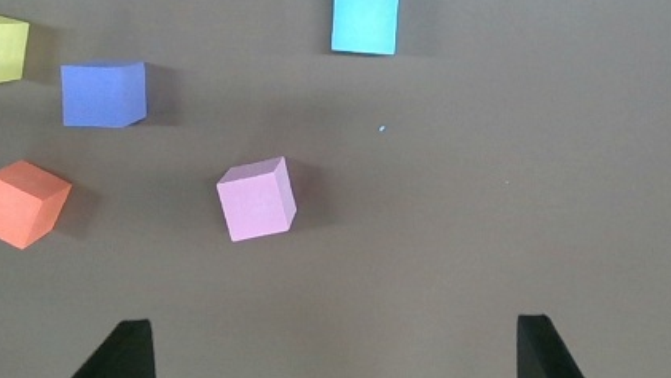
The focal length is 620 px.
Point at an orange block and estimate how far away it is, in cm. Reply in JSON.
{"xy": [19, 206], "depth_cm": 61.9}
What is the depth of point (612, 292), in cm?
67.8
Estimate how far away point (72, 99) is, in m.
0.600
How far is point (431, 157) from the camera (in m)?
0.661
